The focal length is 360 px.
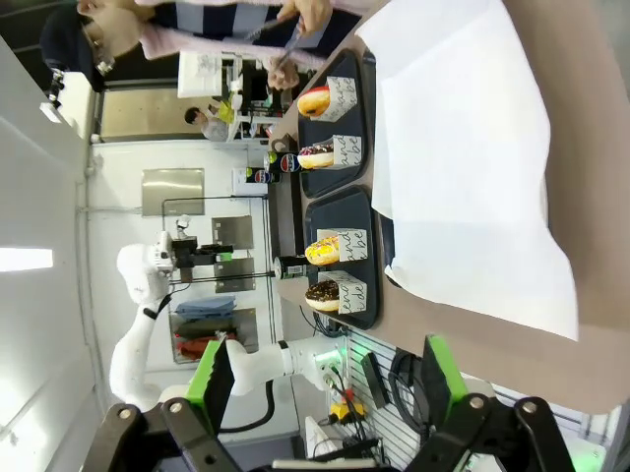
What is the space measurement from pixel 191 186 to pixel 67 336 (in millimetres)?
1865

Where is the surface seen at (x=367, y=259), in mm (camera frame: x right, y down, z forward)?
(96, 20, 589)

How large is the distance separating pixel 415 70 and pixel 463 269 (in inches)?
10.23

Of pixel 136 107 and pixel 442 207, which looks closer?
pixel 442 207

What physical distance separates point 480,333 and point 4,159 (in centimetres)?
276.8

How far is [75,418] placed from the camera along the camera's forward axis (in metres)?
2.350

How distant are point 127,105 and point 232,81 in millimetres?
1537

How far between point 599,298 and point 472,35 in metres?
0.297

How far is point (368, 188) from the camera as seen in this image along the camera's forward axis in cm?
58.7

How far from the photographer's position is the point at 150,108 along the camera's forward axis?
3.325m

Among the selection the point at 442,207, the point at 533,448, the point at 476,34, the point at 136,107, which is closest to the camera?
the point at 533,448

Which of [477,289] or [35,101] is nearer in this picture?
[477,289]

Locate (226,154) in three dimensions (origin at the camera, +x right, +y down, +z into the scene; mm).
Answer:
(-839, -936, 3493)

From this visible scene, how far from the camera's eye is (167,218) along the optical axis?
10.992ft

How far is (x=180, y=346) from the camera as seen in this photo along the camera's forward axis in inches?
130.69

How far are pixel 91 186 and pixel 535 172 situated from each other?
12.509 ft

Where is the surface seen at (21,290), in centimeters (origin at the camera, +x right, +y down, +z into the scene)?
(-204.5, 30.8, 194.7)

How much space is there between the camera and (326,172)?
2.331 feet

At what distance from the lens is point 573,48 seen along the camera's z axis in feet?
0.758

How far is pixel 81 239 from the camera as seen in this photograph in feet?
9.883

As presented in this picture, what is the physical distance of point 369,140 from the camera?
1.872 ft

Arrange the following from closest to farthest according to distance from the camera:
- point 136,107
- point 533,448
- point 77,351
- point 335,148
point 533,448, point 335,148, point 77,351, point 136,107

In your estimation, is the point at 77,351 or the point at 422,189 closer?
the point at 422,189
